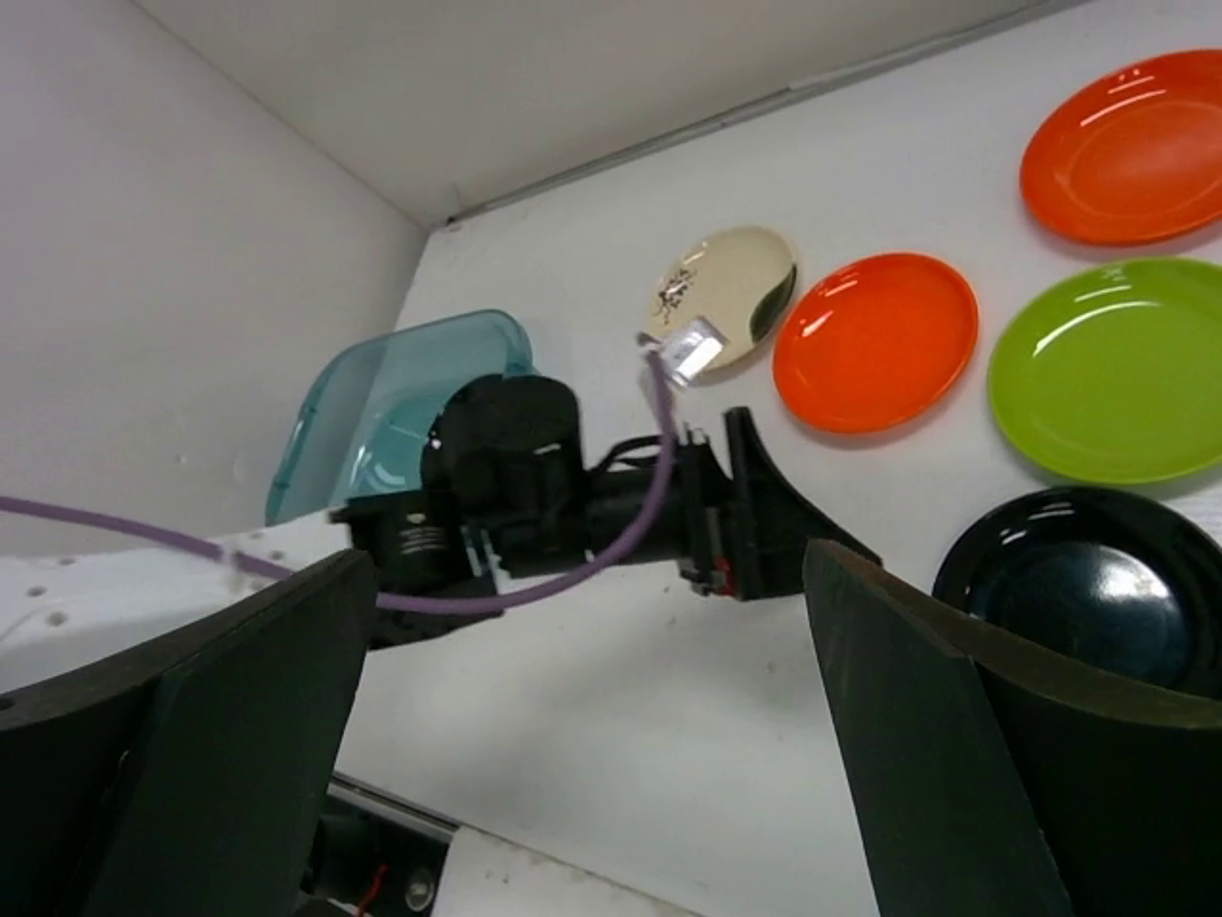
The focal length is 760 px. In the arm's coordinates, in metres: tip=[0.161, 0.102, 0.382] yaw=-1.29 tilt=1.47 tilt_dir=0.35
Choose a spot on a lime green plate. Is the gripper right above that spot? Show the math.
Lime green plate: at (1104, 371)
Where the gripper would land: (1006, 796)
Offset right in the picture: about 0.119 m
Offset up in the picture: about 0.225 m
Picture right, in the arm's axes = (cos(yaw), sin(yaw)) = (cos(-1.29), sin(-1.29)) = (0.277, -0.961)
Picture up, in the arm's axes = (-sin(yaw), cos(yaw)) = (0.961, 0.277)
Move = offset right * picture right + offset up * picture up = 0.119 * (0.277, -0.961) + 0.225 * (0.961, 0.277) = (0.249, -0.052) m
Target = tip + move = (0.161, 0.102) + (0.249, -0.052) = (0.410, 0.050) m
Length of the move = sqrt(0.249^2 + (-0.052)^2) = 0.254 m
Lined up (within 0.02 m)? 0.254 >= 0.02, so no
